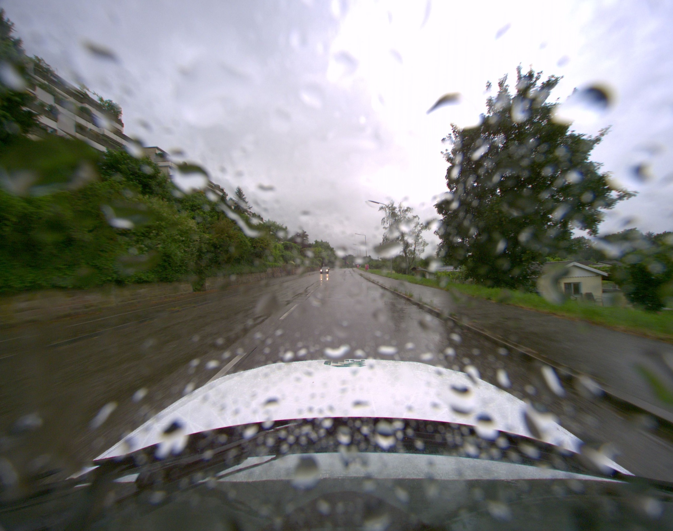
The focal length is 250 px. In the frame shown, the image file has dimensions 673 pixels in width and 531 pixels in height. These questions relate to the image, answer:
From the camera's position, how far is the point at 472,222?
51.6 ft

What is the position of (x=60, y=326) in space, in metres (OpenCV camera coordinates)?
(-7.78, 1.71, 6.97)

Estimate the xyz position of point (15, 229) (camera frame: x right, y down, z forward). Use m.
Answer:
(-9.24, -0.97, 7.15)

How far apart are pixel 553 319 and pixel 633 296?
10.9 meters

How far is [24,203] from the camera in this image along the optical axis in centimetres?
664

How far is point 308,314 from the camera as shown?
7.97m

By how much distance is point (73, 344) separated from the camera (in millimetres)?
5625

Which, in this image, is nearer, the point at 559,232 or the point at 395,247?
the point at 559,232

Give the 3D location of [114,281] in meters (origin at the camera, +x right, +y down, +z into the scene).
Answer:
(-9.03, 0.69, 10.02)

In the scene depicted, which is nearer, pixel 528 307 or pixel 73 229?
pixel 528 307

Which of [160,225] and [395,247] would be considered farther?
[395,247]

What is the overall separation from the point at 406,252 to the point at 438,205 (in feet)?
103

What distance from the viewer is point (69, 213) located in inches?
316

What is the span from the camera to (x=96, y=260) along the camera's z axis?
9.50 meters

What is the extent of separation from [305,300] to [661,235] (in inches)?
650

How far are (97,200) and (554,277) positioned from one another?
86.0 ft

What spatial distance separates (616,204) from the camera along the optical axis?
39.9 ft

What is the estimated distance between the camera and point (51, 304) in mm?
7962

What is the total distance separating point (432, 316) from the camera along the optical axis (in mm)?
8543

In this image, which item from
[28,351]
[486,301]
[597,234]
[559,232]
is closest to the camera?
[28,351]

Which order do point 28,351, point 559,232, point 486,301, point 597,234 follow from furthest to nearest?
1. point 559,232
2. point 597,234
3. point 486,301
4. point 28,351

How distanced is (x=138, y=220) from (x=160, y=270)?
8.76 feet

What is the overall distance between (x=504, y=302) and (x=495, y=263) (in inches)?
433
